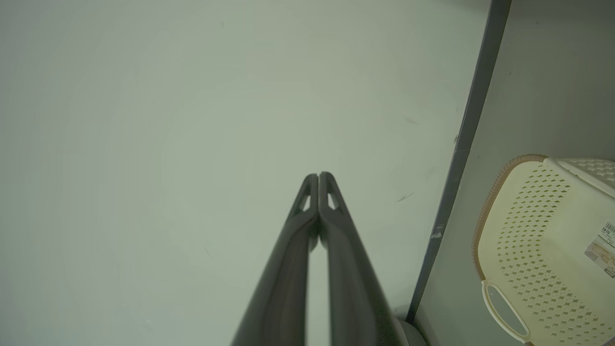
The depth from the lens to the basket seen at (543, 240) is 42.8 cm.
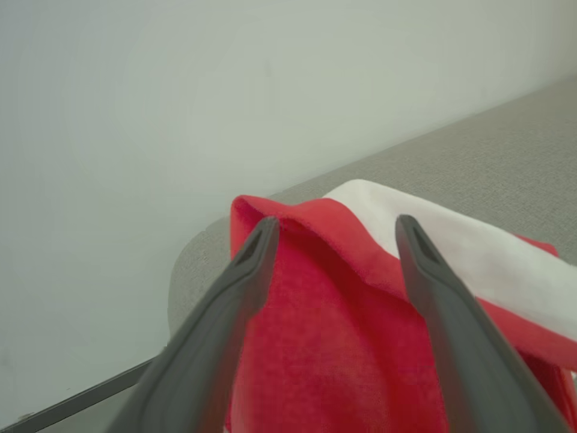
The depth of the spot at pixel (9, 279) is 43.6 cm.
